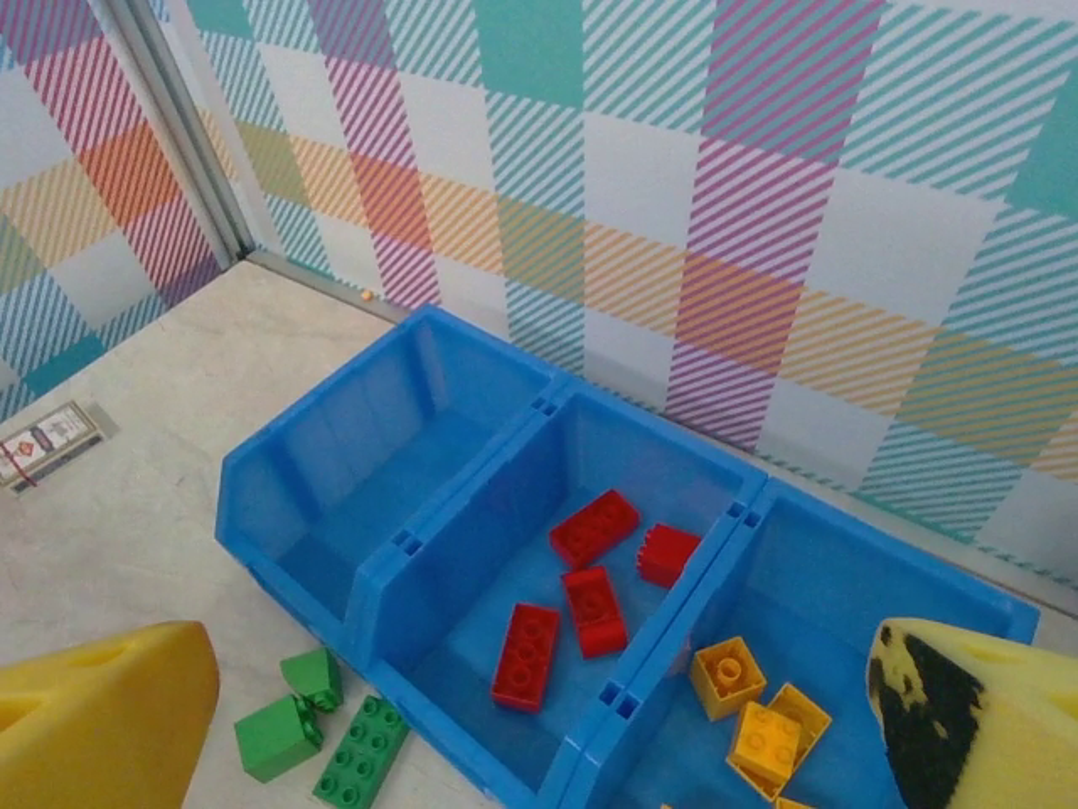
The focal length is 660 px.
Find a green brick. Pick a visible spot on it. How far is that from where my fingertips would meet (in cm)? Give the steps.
Where the fingertips would meet: pixel (541, 656), depth ≈ 9.3 cm
Green brick: pixel (357, 757), depth ≈ 40.7 cm
Forward = object depth - fingertip depth = 40.7 - 9.3 = 31.4 cm
Right of the fingertips ≈ -10.9 cm
Down from the fingertips ≈ 18.2 cm
Straight-line distance = √(forward² + right² + down²) = √(31.4² + (-10.9)² + 18.2²) = 37.9 cm
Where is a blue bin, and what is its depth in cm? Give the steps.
Pixel: (440, 605)
Edges: (427, 737), (639, 410)
Size in the image = √((639 - 427)² + (737 - 410)²) = 390 px
True size ≈ 24.4 cm
Distance = focal length · true size / size in the image = 660 · 24.4 / 390 = 41.3 cm
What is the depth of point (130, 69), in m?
0.690
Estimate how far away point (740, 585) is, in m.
0.441
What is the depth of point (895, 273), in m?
0.413
